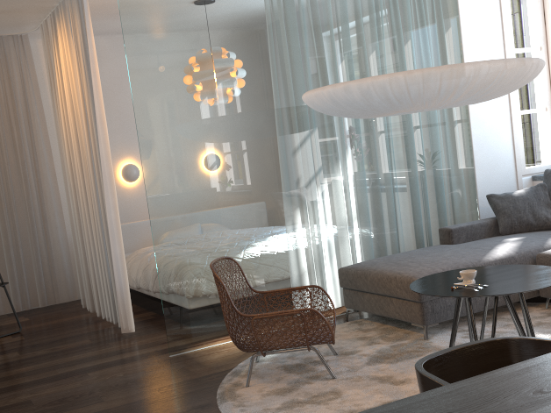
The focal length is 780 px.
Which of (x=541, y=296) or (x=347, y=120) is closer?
(x=541, y=296)

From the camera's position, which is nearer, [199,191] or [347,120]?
[199,191]

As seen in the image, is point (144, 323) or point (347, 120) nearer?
point (347, 120)

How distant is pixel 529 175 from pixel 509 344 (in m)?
4.80

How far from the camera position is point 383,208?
6.15 metres

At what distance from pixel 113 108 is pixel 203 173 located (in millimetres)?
3406

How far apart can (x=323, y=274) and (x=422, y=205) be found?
1.06 metres

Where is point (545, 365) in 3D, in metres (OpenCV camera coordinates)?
(0.70, 0.41, 2.02)

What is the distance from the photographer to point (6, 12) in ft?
22.0

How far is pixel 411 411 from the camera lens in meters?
1.80

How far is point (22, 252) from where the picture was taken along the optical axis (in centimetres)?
774

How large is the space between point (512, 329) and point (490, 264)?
0.47 meters

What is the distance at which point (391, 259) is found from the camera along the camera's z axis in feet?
18.3

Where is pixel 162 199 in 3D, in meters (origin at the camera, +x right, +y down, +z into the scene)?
(-0.77, -0.05, 5.32)

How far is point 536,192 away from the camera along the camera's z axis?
6.18 meters

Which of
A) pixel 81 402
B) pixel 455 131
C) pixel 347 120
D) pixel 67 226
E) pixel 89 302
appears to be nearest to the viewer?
pixel 81 402

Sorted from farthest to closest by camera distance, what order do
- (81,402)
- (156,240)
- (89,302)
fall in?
(89,302) > (156,240) > (81,402)

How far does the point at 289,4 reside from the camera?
575 centimetres

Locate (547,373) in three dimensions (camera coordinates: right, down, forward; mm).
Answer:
(685, 422, 1949)

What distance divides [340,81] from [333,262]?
139 centimetres

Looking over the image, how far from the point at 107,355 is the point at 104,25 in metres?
3.75

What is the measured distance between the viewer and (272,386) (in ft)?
14.3

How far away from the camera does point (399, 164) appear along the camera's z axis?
6.21 metres
